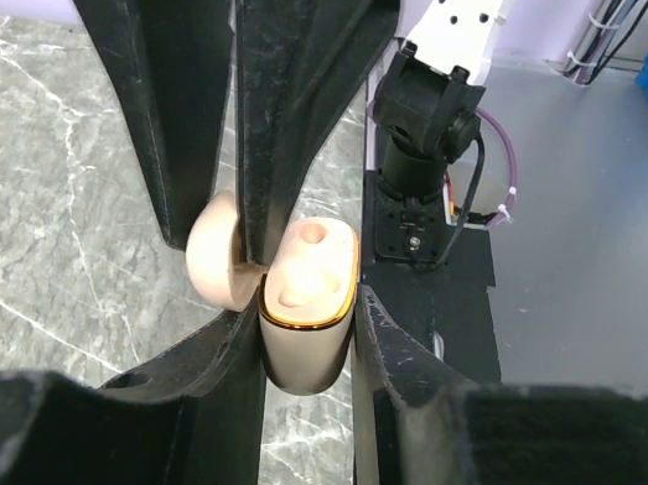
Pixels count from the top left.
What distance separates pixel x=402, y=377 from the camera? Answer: Maybe 7.9 cm.
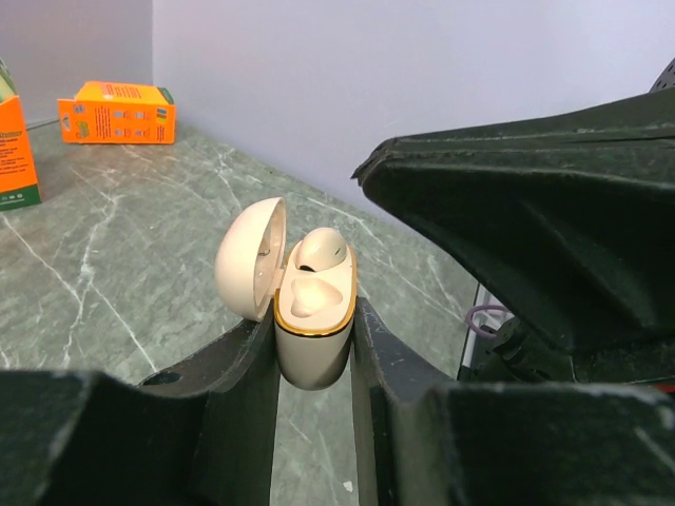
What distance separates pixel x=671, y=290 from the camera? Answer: Maybe 9.2 cm.
